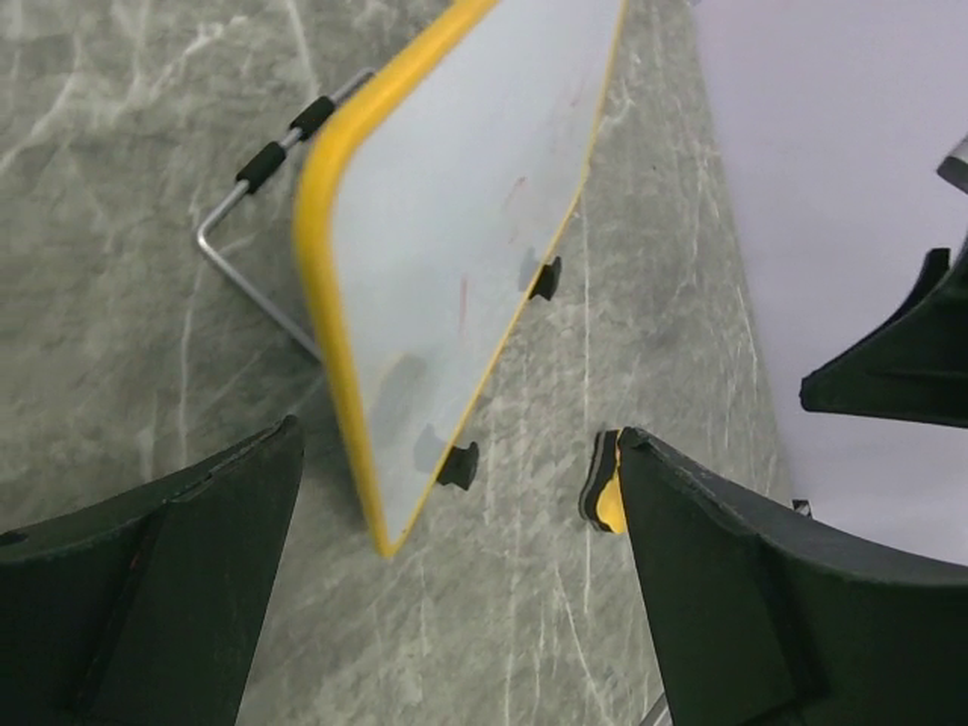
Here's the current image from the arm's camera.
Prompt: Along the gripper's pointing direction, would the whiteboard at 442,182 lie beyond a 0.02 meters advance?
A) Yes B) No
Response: A

